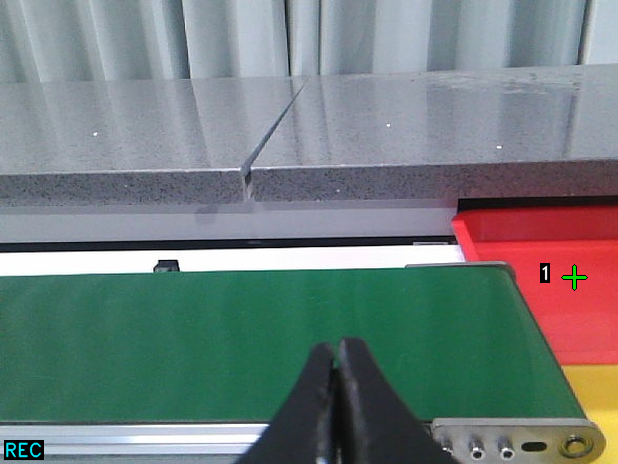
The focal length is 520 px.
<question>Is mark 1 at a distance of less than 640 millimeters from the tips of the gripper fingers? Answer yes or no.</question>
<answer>yes</answer>
